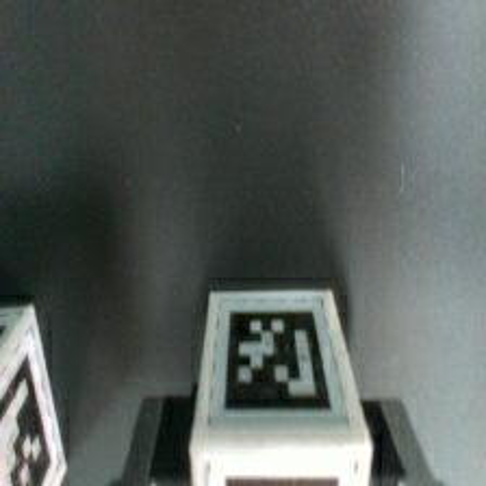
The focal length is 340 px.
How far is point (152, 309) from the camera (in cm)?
8.8
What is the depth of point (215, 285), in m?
0.086
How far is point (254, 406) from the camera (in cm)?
6.1
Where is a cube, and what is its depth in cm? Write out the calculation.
Pixel: (276, 404)
Edges: (200, 388), (354, 388)
Span in the image = 354 - 200 = 154 px
Physical span ≈ 2.8 cm
Distance from the camera = focal length · physical span / span in the image = 340 · 2.8 / 154 = 6.2 cm
